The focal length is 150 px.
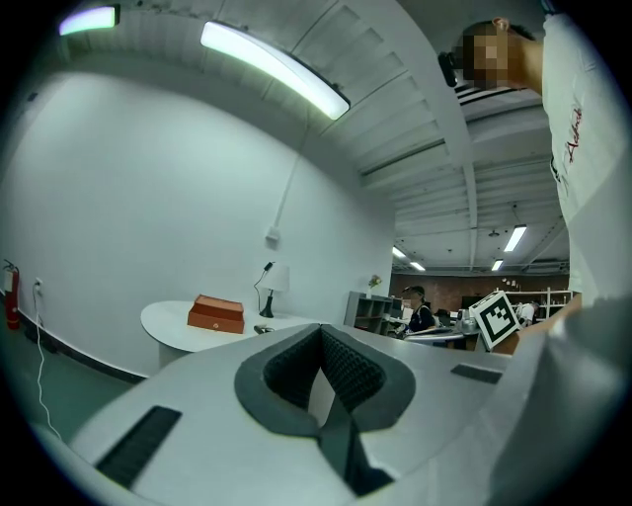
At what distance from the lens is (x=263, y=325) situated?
0.696 m

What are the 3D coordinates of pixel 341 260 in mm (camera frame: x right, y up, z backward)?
(249, -104, -1570)

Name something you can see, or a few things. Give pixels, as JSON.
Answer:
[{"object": "box", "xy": [216, 315]}]

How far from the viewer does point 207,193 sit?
0.837 m

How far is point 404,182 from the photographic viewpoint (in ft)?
6.194

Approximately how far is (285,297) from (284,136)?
57.87 inches

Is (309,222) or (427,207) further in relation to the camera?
(427,207)

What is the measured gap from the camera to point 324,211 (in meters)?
1.454

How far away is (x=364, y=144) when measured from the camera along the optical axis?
1.457m

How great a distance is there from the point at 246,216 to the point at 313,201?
0.648 metres

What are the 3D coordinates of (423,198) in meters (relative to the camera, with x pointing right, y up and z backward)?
(1.708, 0.852, -2.056)

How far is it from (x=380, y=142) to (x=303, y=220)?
4.093 feet

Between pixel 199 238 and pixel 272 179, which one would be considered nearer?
pixel 199 238

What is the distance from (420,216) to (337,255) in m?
2.176

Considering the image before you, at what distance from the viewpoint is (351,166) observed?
177.7 centimetres

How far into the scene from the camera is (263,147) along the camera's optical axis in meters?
1.076

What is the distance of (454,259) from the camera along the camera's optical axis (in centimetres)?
384.6

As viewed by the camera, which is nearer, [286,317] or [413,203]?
[286,317]
